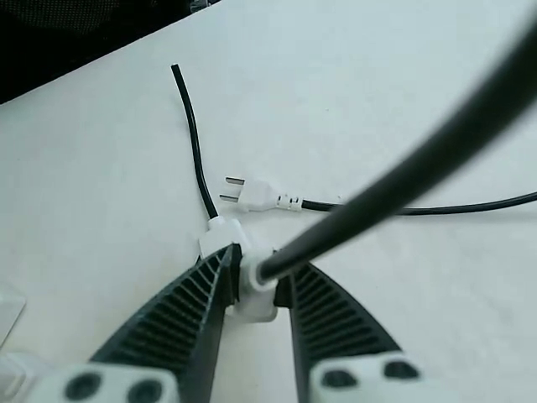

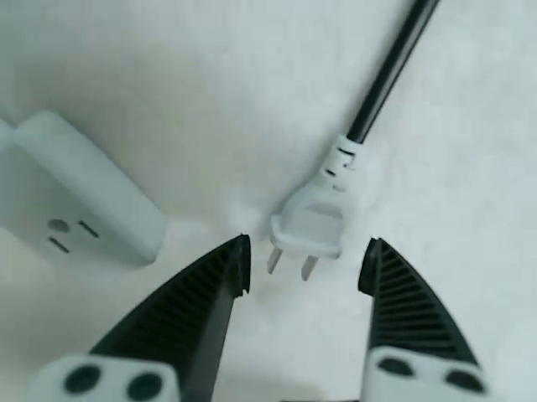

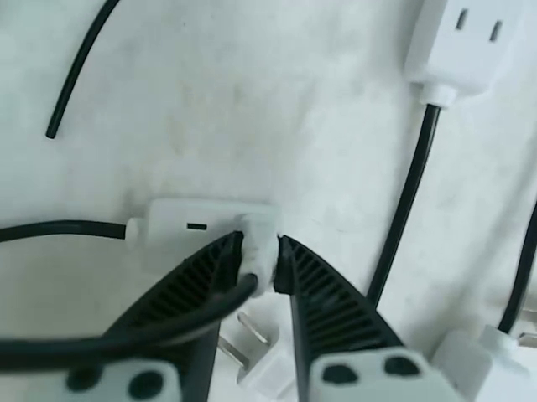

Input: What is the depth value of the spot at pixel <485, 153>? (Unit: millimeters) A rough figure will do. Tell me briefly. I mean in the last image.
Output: The camera is 128 mm from the spot at pixel <485, 153>.
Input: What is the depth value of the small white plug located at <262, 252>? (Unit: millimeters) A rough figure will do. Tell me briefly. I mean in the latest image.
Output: Somewhere near 120 mm.
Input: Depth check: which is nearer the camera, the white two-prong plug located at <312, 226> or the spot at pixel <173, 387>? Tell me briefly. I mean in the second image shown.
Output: The spot at pixel <173, 387> is nearer.
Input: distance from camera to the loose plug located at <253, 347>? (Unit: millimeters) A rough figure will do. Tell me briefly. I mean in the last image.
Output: Approximately 139 mm.
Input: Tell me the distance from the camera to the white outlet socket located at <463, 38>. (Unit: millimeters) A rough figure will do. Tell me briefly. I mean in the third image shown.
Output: It's roughly 117 mm from the lens.
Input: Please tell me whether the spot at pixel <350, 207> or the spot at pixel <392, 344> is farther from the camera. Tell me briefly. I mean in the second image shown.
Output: The spot at pixel <350, 207> is further.
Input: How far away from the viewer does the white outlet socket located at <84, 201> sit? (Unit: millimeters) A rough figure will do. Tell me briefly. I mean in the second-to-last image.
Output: Looks like 118 mm.
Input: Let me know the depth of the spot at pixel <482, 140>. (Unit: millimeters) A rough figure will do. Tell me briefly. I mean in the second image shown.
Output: The depth is 110 mm.
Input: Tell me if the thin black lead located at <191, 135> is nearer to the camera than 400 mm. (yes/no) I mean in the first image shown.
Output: Yes.
